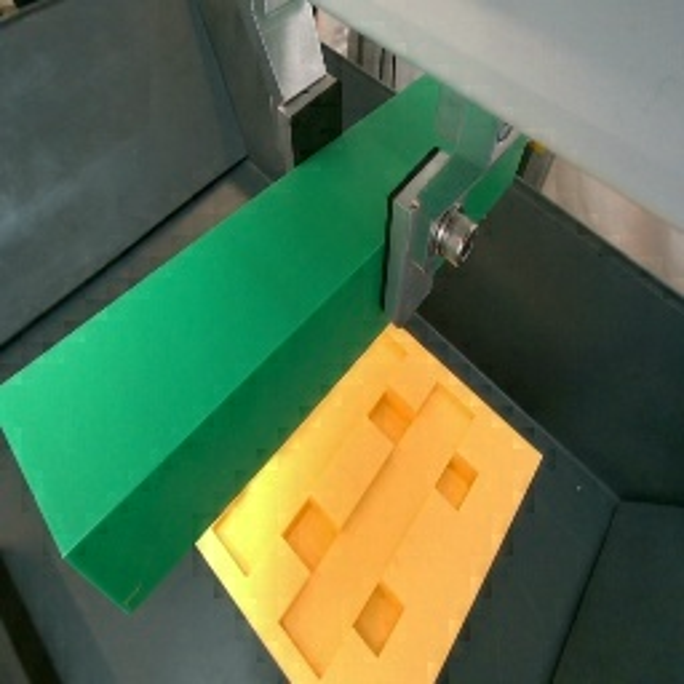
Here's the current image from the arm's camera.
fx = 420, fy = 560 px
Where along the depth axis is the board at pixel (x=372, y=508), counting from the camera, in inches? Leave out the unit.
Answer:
13
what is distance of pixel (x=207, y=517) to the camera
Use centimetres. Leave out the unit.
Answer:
12
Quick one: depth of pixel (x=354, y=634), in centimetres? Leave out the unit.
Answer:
29
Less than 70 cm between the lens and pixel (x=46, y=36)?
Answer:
Yes.
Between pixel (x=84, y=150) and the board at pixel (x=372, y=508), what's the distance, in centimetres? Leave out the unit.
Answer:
43
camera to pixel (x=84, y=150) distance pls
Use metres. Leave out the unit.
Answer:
0.46
